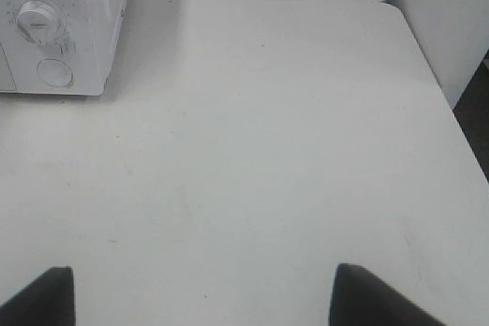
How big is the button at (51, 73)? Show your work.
True span ≈ 3.5 cm
Edge pixels: (37, 73), (71, 73)
Apparent span = 71 − 37 = 34 px
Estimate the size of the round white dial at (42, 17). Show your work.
True span ≈ 3.9 cm
Edge pixels: (31, 41), (49, 5)
Apparent span = √((49 − 31)² + (41 − 5)²) = 40 px
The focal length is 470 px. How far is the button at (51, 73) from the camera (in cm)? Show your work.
Depth = focal length × true span ÷ apparent span = 470 × 3.5 ÷ 34 = 48.4 cm
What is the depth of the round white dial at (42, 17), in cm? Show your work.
Depth = focal length × true span ÷ apparent span = 470 × 3.9 ÷ 40 = 45.8 cm
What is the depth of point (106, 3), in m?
0.508
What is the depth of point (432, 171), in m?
0.480
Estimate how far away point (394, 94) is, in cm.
56.0
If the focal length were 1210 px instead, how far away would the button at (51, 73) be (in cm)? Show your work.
Depth = focal length × true span ÷ apparent span = 1210 × 3.5 ÷ 34 = 124.6 cm
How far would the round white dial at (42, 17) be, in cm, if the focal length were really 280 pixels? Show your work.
Depth = focal length × true span ÷ apparent span = 280 × 3.9 ÷ 40 = 27.3 cm
